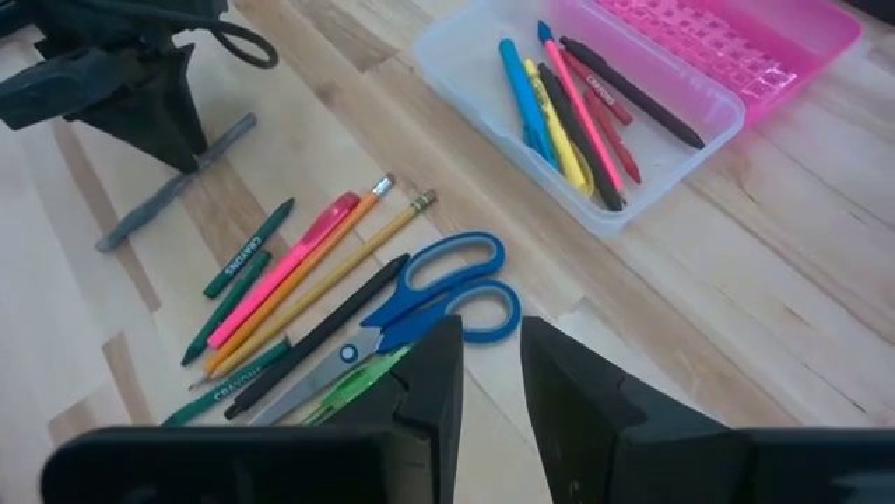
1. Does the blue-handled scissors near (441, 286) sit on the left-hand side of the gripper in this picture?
Yep.
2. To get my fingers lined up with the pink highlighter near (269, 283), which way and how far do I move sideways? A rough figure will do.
Probably 13 centimetres left.
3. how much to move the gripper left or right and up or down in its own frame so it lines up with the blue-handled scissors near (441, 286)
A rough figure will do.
Shift 2 centimetres left and 6 centimetres down.
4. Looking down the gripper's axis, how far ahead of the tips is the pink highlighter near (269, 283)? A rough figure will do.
About 18 centimetres, forward only.
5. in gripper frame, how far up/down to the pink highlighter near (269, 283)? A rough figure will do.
The gripper should go 7 centimetres down.
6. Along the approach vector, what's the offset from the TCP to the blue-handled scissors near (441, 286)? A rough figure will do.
About 16 centimetres along the axis.
